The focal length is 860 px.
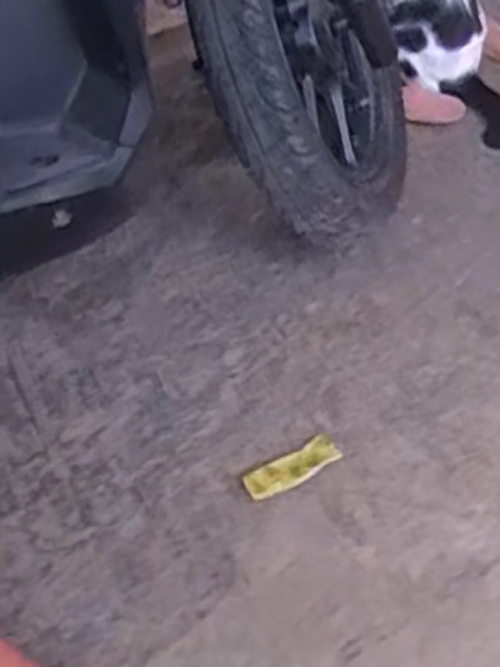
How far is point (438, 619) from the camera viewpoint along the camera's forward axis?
784 millimetres

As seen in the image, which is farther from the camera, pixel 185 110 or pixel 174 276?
pixel 185 110

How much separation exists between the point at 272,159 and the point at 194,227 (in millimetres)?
260

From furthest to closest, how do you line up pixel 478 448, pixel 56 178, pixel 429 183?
1. pixel 429 183
2. pixel 478 448
3. pixel 56 178

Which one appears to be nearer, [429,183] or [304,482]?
[304,482]

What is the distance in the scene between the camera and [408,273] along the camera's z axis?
106.4 cm

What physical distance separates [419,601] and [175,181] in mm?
615

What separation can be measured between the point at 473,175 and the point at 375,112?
20.2 cm

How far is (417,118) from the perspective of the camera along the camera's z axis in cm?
127.9

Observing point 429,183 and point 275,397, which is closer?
point 275,397

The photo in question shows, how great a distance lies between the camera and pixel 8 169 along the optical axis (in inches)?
27.61

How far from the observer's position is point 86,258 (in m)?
1.034

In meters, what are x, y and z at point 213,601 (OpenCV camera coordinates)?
(-0.033, 0.239, 0.773)

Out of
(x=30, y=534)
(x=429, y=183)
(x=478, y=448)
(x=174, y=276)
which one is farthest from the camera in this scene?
(x=429, y=183)

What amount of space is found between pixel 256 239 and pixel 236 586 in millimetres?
455

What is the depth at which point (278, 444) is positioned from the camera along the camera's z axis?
885 millimetres

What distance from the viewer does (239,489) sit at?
0.854m

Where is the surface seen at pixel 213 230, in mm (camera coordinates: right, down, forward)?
(-46, -130, 1077)

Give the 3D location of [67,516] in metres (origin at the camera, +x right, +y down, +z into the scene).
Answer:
(-0.177, 0.178, 0.825)

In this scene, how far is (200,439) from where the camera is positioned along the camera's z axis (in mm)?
895

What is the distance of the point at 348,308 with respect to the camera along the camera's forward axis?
40.38 inches

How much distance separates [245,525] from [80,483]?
169 mm

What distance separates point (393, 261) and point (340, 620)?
1.521 ft
